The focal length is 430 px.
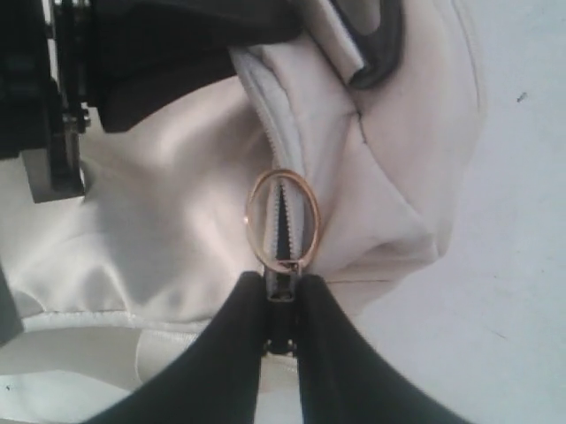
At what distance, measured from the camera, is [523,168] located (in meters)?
0.269

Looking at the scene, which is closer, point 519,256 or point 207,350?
point 207,350

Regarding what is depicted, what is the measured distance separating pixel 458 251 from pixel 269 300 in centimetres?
20.2

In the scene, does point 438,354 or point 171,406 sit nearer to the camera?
point 171,406

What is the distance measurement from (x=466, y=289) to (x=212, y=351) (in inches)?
9.23

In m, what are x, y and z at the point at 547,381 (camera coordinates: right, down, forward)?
(0.157, 0.111, 0.260)

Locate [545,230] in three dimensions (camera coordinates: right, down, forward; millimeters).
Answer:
(158, 22, 265)

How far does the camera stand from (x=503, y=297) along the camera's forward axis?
0.879 ft

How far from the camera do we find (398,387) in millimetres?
70

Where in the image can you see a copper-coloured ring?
(306, 216)

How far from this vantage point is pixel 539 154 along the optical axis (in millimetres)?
267

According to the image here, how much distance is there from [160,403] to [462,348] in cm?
25.5

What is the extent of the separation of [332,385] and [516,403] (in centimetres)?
25.4

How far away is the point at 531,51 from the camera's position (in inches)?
10.66

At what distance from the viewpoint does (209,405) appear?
6.1 centimetres

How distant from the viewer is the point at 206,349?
79 millimetres

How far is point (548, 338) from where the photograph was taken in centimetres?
26.1

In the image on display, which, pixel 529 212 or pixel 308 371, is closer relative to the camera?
pixel 308 371
